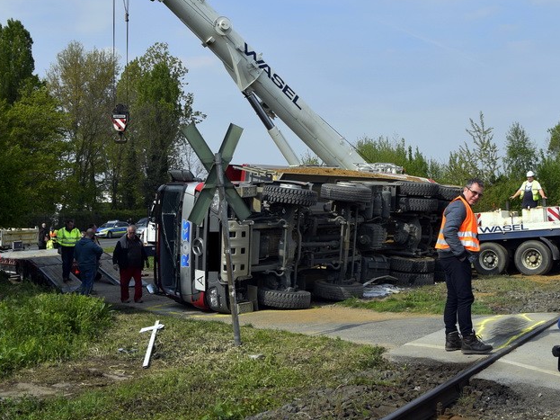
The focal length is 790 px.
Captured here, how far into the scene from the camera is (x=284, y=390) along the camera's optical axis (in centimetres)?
702

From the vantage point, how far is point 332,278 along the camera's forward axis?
15.0m

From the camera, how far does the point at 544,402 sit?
6.56m

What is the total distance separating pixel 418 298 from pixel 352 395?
6.92m

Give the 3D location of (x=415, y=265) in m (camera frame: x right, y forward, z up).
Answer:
(2.80, 16.36, -1.15)

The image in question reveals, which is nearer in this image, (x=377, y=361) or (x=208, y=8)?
(x=377, y=361)

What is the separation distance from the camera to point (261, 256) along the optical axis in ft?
43.5

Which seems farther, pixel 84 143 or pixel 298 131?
pixel 84 143

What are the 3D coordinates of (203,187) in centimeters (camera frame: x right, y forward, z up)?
(-95, 990, 28)

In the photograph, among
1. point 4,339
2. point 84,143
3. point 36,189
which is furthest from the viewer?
point 84,143

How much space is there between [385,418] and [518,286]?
1014cm

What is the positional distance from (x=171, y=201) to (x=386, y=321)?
14.8 feet

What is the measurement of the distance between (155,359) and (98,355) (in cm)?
80

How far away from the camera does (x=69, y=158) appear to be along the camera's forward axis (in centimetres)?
4769

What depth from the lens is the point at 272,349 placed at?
9046 mm

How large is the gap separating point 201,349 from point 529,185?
11.9 metres

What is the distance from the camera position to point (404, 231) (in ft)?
55.0

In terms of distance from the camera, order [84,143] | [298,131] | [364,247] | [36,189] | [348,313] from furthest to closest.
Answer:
[84,143] > [36,189] > [298,131] > [364,247] > [348,313]

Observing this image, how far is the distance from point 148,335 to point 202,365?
82.0 inches

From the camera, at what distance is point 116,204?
163 ft

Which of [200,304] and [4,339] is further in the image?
[200,304]

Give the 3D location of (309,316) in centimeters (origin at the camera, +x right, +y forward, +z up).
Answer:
(47, 1250, -166)

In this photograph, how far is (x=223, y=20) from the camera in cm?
1740
